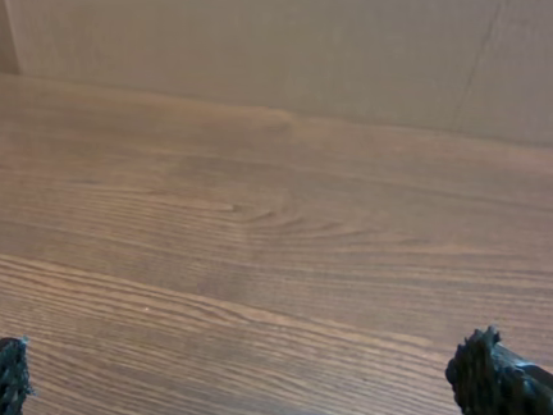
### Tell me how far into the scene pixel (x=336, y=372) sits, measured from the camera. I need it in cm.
approximately 27 cm

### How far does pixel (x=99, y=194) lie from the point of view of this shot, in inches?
approximately 16 in

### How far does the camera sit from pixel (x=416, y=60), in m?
approximately 0.56 m

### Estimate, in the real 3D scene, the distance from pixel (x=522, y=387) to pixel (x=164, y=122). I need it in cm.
approximately 53 cm

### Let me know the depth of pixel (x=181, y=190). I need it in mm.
approximately 422 mm

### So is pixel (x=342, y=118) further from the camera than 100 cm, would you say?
no

